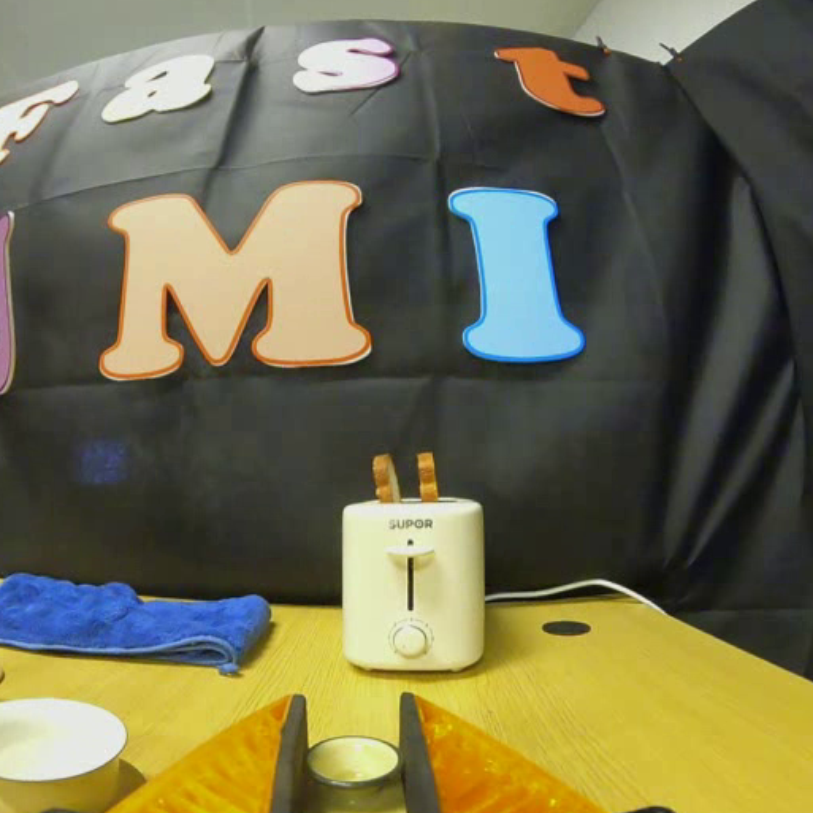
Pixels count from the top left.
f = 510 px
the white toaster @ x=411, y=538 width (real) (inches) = 4.9
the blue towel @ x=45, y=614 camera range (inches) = 19.0
